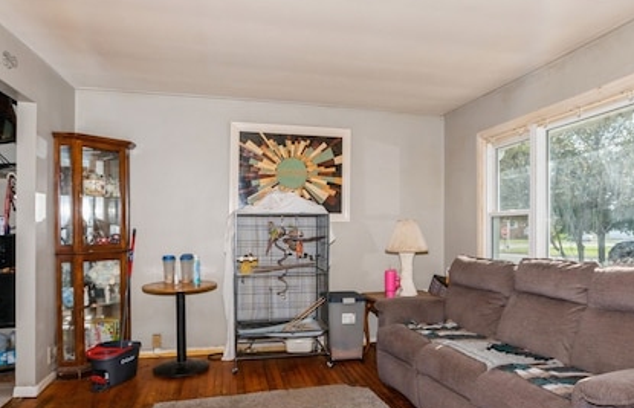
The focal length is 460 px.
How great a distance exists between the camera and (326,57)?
3343 millimetres

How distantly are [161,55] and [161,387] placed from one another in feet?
8.14

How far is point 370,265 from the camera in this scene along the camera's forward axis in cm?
482

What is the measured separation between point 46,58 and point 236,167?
1738 mm

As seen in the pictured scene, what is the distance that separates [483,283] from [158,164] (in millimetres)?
3070

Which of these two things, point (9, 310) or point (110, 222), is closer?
point (9, 310)

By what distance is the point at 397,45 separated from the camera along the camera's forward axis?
122 inches

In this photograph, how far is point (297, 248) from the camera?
4.49 metres

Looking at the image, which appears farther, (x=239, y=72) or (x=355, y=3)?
(x=239, y=72)

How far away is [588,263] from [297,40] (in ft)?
7.50

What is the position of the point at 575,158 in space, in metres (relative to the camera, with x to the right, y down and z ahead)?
(1.92, -0.34, 3.36)

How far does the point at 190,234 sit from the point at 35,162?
143 centimetres

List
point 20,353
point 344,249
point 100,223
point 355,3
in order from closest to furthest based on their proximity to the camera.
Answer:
1. point 355,3
2. point 20,353
3. point 100,223
4. point 344,249

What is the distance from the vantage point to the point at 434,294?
162 inches

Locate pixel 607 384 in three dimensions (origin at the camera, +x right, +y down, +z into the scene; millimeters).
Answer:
(1096, 681, 1697)

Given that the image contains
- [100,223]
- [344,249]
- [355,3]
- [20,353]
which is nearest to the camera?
[355,3]

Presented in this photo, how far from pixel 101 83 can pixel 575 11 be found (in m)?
3.67

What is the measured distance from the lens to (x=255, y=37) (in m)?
3.00

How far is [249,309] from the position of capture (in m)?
4.49

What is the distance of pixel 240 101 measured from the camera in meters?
4.54

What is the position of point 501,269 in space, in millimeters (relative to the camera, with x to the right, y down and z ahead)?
(1325, 471, 3244)

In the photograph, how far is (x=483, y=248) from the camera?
4189 mm

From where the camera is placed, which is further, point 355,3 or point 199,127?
point 199,127
